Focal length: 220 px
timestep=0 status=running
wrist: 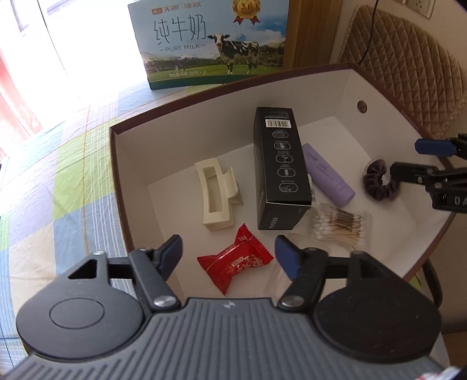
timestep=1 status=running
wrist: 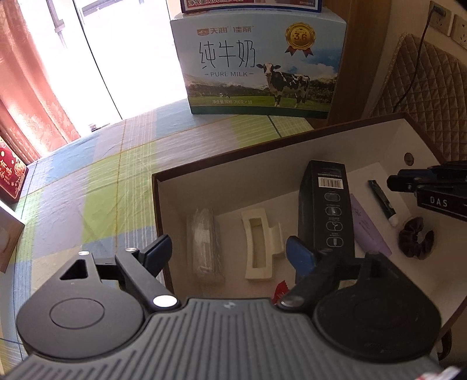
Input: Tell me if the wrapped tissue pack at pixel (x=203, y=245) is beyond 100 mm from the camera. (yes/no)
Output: Yes
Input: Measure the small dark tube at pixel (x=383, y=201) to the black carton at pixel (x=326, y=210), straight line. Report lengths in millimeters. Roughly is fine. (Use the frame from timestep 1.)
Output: 153 mm
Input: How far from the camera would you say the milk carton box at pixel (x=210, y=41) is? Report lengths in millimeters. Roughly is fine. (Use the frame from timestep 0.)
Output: 323 mm
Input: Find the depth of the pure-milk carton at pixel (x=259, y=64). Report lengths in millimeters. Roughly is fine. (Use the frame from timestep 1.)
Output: 312 mm
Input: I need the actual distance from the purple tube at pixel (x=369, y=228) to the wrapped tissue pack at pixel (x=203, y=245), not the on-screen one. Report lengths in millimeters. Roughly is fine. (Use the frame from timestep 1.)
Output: 214 mm
